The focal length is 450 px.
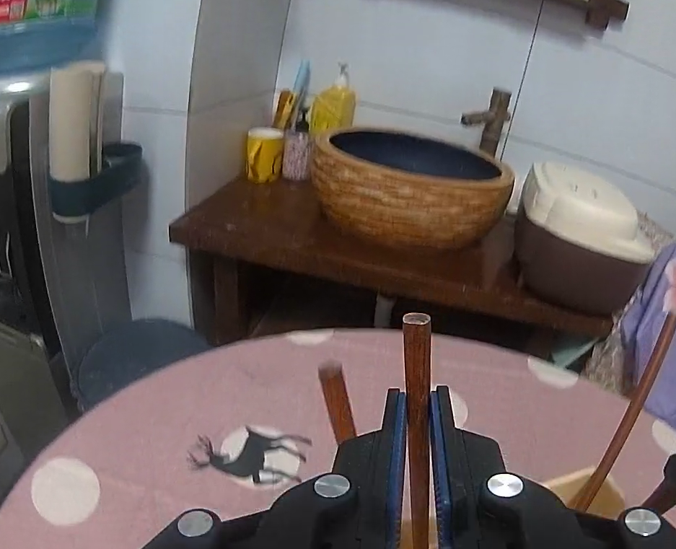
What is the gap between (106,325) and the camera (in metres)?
0.87

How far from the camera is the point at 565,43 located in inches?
33.01

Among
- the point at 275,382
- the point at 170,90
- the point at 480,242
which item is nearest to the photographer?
the point at 275,382

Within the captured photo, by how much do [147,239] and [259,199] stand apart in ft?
0.83

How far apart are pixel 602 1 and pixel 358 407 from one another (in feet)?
3.19

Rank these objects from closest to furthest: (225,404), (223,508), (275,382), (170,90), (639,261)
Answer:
(223,508) → (225,404) → (275,382) → (639,261) → (170,90)

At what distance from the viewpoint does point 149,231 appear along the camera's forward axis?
853 mm

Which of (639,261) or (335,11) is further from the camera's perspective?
(335,11)

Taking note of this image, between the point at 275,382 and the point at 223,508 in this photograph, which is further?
the point at 275,382

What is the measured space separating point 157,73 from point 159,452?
0.64m

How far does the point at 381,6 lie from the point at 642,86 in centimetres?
66.9

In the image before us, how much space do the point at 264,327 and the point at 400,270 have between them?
1.199 ft

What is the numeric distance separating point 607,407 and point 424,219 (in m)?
0.39

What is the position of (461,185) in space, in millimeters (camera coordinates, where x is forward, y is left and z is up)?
(659, -188, 139)

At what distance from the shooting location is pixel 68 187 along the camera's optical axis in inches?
22.89

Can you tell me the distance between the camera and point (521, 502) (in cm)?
6.3

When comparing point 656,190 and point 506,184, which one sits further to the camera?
point 656,190

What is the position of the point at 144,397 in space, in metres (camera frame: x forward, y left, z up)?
(0.407, 0.200, -0.120)

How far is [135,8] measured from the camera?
64.4 centimetres

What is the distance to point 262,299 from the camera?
3.076ft

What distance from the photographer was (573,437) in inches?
16.13

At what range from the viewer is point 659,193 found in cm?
93.3

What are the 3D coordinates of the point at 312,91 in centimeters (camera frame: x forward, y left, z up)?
(104.2, 7.7, 45.3)
